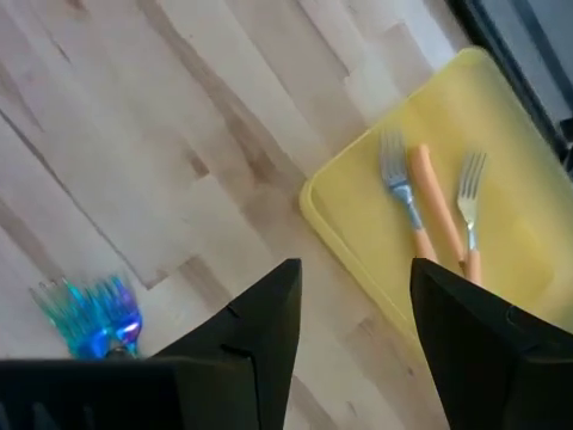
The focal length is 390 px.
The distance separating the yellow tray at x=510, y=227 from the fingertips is 12.6in.
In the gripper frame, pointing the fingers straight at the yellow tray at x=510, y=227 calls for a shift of 6.5in right and 3.6in down.
